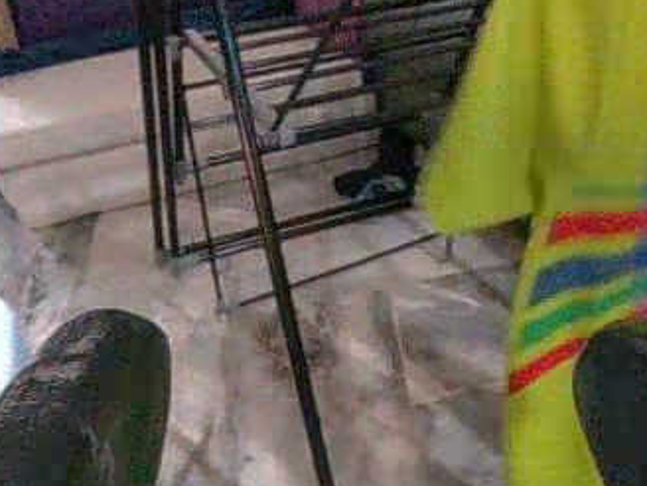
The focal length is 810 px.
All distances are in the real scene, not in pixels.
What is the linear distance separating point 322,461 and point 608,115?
1.910 ft

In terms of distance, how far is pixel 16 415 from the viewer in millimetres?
70

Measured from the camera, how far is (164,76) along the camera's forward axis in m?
1.085

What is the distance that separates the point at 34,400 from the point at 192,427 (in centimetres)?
113.9

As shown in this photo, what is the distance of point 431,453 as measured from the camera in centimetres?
110.0

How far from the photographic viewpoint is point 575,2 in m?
0.363

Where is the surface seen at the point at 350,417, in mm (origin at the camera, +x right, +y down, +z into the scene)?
(39, 257, 1161)

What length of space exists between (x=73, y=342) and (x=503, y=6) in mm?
333

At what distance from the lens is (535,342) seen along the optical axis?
17.77 inches

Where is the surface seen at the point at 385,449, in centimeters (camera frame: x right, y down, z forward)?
(8.7, 29.0, 110.8)

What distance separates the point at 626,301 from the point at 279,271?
0.451 meters

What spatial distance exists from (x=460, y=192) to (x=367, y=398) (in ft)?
2.694

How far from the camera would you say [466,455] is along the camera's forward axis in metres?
1.098

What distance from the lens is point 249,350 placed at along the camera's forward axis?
4.249ft

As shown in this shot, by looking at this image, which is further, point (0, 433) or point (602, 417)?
point (602, 417)

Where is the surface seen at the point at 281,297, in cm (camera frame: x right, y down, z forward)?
(-4.4, 5.7, 82.2)

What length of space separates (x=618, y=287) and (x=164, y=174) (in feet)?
3.130

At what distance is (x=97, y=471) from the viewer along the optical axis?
7.1cm

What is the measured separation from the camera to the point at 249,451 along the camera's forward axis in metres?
1.122
